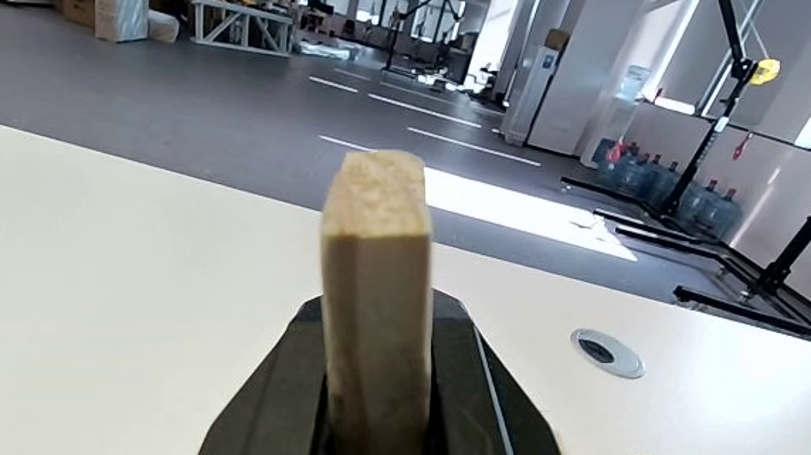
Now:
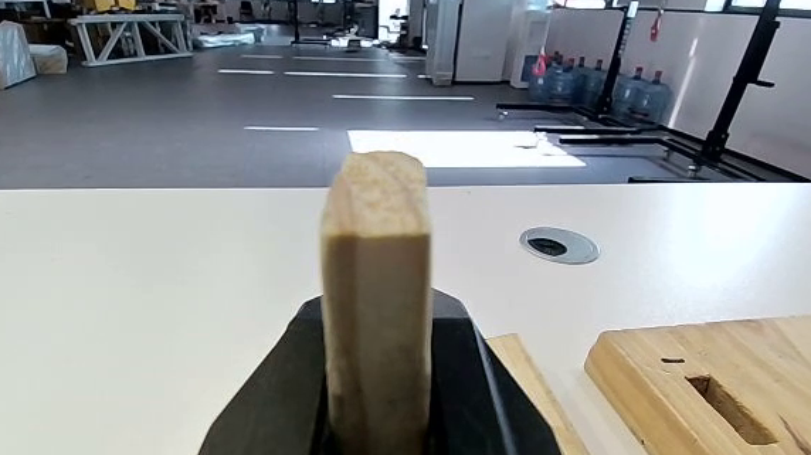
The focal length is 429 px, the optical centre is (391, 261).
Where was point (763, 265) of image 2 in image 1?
[799, 429]
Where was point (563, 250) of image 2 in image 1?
[610, 359]
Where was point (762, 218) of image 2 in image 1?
[807, 381]
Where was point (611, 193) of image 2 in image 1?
[668, 314]
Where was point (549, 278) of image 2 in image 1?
[593, 384]
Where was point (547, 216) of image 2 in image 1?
[601, 319]
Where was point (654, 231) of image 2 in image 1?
[701, 364]
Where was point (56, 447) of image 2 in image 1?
[154, 412]
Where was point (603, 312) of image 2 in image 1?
[638, 432]
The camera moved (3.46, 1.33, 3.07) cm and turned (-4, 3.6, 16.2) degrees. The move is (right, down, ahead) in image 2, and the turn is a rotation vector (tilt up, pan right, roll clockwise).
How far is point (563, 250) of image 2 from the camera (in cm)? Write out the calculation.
In image 1: (610, 359)
Lens distortion: small
Without the rotation = (610, 359) rotated by (4, -3.6, -16.2) degrees = (589, 267)
Shift in x = 589 − 563 = 26 px
Pixels from centre = 589 − 391 = 198 px
Depth = (focal length × move right − pixels from centre × move ahead) / shift = (429 × 3.46 − 198 × 3.07) / 26 = (1484.34 − 607.86) / 26 = 876.48 / 26 = 33.7 cm
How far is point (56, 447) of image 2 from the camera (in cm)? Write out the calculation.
In image 1: (154, 412)
Lens distortion: small
Without the rotation = (154, 412) rotated by (4, -3.6, -16.2) degrees = (174, 448)
Shift in x = 174 − 56 = 118 px
Pixels from centre = 174 − 391 = -217 px
Depth = (focal length × move right − pixels from centre × move ahead) / shift = (429 × 3.46 − (-217) × 3.07) / 118 = (1484.34 − (-666.19)) / 118 = 2150.53 / 118 = 18.2 cm
